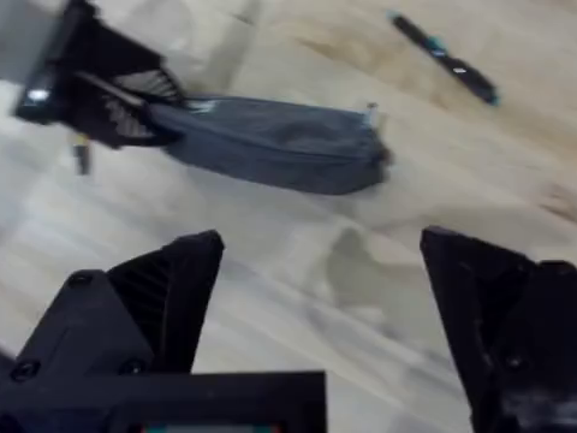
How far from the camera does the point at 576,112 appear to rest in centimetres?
39.2

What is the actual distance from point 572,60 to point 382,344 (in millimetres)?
326

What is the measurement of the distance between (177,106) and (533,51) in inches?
13.18

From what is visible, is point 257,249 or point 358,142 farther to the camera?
point 257,249

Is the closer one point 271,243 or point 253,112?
point 253,112

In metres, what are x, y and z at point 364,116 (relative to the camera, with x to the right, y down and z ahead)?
(0.074, -0.098, 0.423)

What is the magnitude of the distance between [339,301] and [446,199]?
0.147 metres

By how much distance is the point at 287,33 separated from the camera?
455mm

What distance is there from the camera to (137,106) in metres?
0.381

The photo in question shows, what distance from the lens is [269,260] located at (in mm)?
460

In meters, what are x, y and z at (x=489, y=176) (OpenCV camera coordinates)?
(0.194, -0.039, 0.410)

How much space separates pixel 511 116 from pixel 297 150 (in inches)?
8.43

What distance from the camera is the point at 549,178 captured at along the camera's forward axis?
0.398 metres

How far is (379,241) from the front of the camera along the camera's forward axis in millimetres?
435

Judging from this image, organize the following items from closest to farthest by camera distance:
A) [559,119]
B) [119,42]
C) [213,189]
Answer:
[119,42] → [559,119] → [213,189]

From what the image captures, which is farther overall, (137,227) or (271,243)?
(137,227)

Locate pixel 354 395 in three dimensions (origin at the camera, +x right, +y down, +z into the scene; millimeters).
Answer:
(66, 180, 442)

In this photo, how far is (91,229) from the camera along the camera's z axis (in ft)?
1.657

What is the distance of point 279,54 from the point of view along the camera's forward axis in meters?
0.457

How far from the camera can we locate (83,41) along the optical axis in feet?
1.119

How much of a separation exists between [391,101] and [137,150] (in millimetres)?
277

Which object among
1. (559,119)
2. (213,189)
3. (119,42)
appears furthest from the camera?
(213,189)

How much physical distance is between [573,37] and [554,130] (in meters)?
0.088
